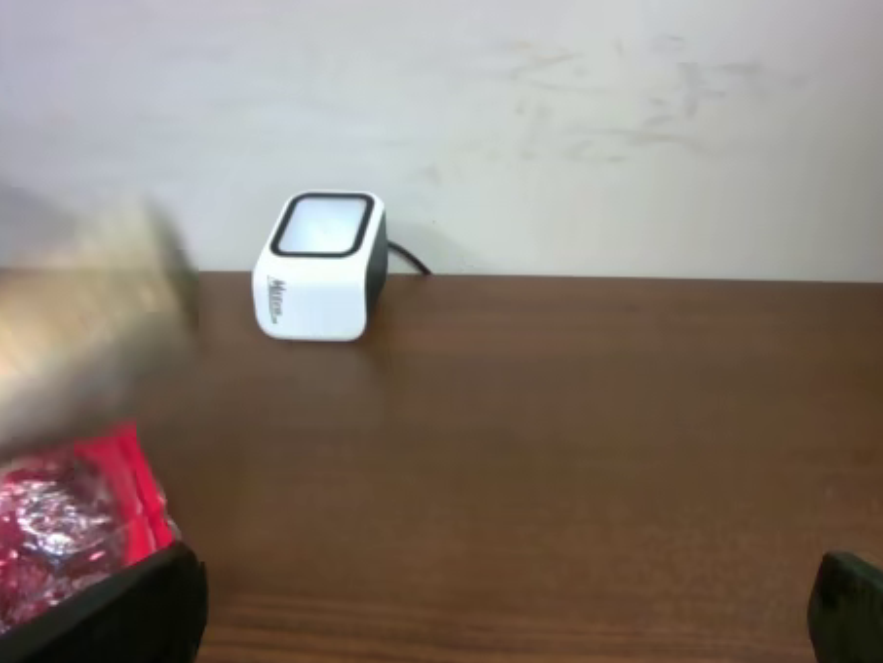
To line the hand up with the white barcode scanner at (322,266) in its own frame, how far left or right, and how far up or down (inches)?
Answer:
You'd move 5.7in left and 2.9in down.
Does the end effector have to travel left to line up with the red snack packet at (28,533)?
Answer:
Yes
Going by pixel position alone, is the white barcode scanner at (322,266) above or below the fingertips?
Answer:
In the shot, the white barcode scanner at (322,266) is above the fingertips.
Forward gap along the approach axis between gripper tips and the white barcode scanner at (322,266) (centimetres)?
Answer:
39.9cm.
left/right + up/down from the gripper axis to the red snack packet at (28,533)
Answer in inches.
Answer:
It's 8.0in left and 4.3in down in the gripper's frame.
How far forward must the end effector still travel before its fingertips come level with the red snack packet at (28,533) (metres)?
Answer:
About 0.136m, forward only.
